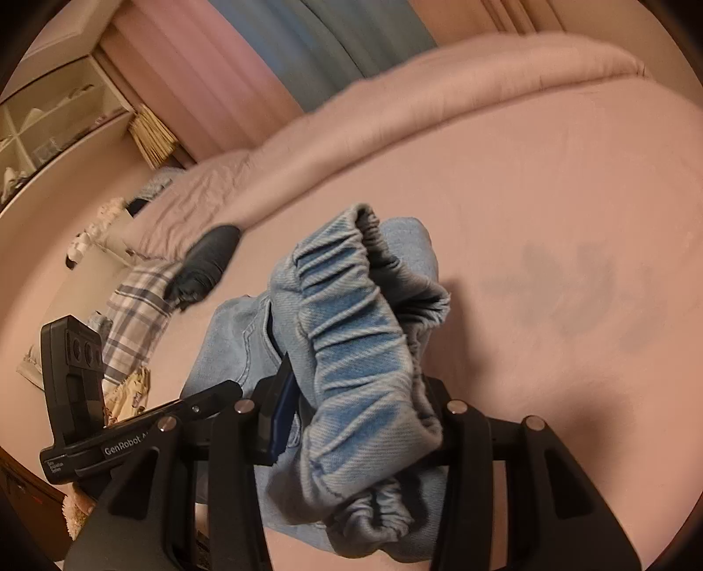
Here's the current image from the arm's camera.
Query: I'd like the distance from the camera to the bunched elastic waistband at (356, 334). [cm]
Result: Close to 7 cm.
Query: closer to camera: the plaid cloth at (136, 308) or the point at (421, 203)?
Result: Looks like the point at (421, 203).
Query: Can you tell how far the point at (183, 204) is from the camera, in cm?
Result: 91 cm from the camera.
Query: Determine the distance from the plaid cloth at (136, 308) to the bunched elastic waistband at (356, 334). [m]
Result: Looks like 0.85 m.
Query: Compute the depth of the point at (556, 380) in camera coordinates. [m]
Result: Roughly 0.11 m.
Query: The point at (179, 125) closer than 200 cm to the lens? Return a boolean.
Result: true
